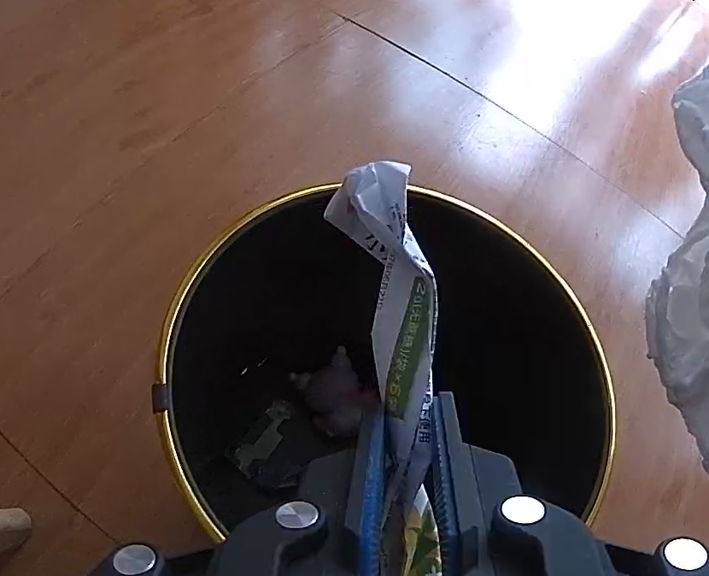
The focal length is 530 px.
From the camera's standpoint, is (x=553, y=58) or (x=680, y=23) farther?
(x=680, y=23)

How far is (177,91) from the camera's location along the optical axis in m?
0.66

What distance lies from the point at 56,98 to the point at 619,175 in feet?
2.91

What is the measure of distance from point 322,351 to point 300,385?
36 mm

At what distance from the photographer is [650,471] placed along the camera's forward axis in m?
0.54

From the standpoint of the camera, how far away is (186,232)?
556 mm

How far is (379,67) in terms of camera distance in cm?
77.7

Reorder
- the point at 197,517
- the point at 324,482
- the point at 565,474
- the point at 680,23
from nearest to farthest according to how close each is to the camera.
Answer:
the point at 324,482
the point at 197,517
the point at 565,474
the point at 680,23

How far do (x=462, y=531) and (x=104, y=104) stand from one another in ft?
2.32

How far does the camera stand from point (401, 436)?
0.378 ft

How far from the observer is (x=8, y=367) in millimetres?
435

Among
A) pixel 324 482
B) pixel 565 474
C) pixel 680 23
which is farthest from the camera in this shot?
pixel 680 23

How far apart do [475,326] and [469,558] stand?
30.3 cm

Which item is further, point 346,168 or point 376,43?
point 376,43

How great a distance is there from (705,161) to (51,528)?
0.52m

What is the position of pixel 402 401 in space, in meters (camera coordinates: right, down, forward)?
(0.011, 0.026, 0.118)

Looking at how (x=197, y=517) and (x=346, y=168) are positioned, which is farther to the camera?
(x=346, y=168)

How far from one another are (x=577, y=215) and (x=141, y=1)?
0.79 m

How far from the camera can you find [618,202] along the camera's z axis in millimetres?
759

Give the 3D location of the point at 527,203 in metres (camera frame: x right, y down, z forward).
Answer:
(0.241, -0.118, 0.701)

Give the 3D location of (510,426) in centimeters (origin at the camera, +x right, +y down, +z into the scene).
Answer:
(11.3, 10.2, 36.5)

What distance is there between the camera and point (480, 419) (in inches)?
15.72

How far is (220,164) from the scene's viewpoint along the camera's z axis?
61.2cm
